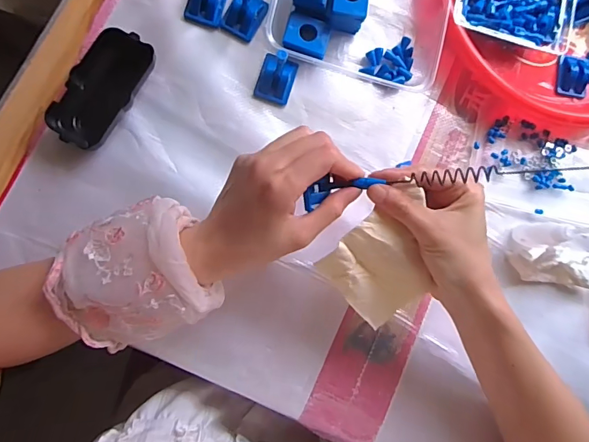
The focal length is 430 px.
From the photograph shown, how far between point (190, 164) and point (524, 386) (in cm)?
34.6

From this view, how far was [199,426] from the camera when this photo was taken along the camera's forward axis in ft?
1.310

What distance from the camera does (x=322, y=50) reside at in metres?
0.420

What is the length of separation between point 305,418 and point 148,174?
0.891 feet

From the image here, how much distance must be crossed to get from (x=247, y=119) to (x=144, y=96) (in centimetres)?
9.8

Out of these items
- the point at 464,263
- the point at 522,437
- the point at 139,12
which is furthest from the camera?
the point at 139,12

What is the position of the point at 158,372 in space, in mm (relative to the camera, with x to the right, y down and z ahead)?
(-185, 207, 591)

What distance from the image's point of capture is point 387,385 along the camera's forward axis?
1.353 ft

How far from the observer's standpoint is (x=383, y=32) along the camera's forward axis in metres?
0.445

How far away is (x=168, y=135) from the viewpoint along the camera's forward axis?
40.7 cm

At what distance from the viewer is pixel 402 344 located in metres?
0.417

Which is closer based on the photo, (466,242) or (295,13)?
(466,242)

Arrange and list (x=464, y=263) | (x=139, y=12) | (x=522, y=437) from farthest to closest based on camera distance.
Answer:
(x=139, y=12) → (x=522, y=437) → (x=464, y=263)

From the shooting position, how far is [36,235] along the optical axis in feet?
1.310

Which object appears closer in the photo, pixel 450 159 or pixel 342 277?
pixel 342 277

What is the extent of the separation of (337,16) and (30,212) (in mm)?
339

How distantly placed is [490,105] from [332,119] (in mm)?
169

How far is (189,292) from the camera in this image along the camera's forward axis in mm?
318

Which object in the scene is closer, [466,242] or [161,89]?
[466,242]

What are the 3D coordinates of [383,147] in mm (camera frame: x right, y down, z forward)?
(91, -74, 431)

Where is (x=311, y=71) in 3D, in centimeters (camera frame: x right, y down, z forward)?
(1.7, -15.1, 43.0)

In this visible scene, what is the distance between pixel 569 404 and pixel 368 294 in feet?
0.607

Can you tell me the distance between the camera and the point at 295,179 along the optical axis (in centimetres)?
29.8
